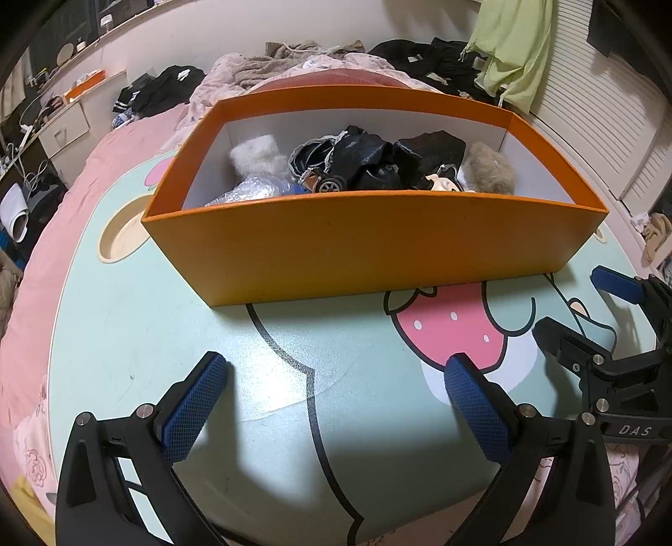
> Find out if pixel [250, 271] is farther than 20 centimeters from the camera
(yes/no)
no
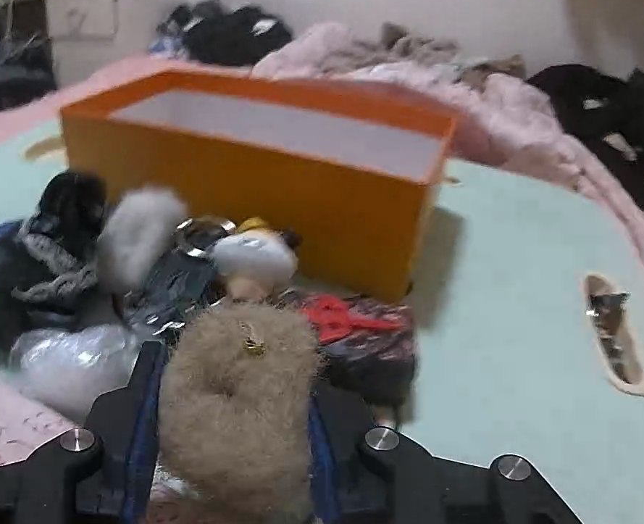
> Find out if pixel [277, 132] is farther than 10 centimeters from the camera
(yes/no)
yes
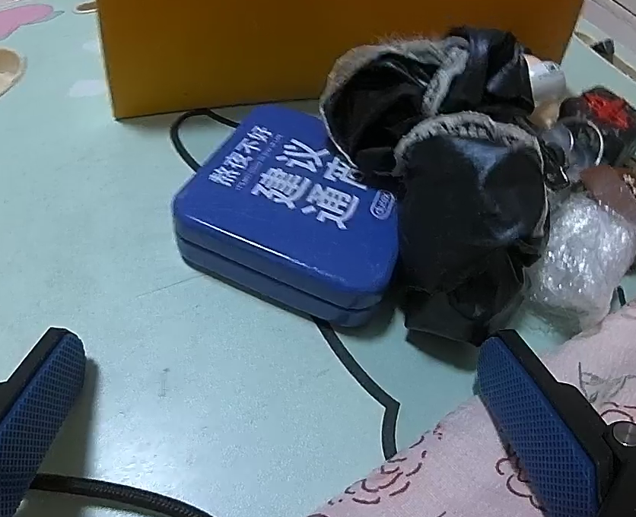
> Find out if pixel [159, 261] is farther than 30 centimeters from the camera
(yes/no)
no
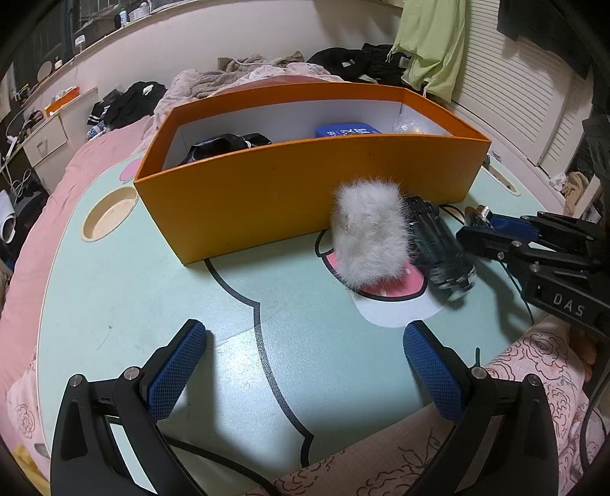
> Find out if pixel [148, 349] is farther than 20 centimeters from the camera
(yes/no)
no
